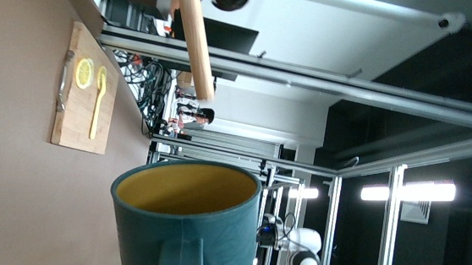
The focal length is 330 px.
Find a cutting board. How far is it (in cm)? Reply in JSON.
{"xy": [72, 121], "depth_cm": 66.1}
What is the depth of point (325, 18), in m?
3.413
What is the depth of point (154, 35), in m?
0.755
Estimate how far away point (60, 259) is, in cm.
78.7
